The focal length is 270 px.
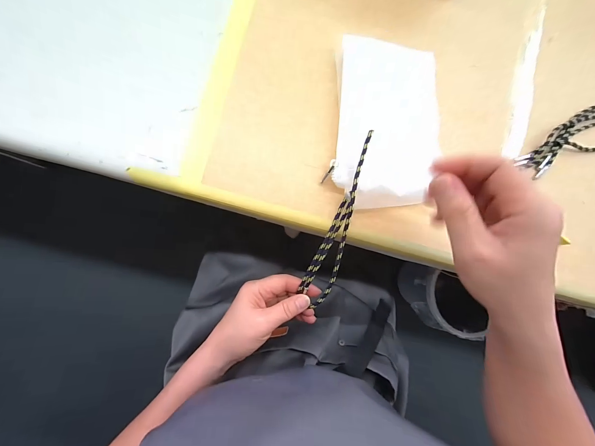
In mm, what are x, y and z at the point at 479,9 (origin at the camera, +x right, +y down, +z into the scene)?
(254, -298, 375)

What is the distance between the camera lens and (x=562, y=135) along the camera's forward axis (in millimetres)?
365

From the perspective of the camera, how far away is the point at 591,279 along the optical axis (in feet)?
1.150

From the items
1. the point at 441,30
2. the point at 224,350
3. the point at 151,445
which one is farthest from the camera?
the point at 441,30

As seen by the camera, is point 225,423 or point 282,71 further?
point 282,71

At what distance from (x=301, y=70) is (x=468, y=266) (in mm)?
279

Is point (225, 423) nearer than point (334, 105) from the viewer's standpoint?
Yes

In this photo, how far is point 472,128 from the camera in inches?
13.94

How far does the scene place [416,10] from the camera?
0.358 m

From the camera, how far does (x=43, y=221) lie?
102.0 centimetres

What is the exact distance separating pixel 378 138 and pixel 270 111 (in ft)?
0.418

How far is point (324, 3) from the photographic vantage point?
337mm

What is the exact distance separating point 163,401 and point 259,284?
16.0cm

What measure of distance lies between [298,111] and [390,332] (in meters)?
0.357

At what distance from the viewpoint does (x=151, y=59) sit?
37.5 cm

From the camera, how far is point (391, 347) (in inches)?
15.81

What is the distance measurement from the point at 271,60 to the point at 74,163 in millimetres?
249

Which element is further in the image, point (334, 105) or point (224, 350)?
point (334, 105)

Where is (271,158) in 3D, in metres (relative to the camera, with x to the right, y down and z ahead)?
(-0.031, -0.074, 0.304)

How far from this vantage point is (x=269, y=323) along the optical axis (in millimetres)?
293

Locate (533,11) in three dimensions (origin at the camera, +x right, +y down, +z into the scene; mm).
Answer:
(332, -299, 382)

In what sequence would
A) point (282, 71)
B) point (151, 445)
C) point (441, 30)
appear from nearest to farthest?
point (151, 445), point (282, 71), point (441, 30)

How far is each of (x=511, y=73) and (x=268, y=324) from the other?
45.8 centimetres
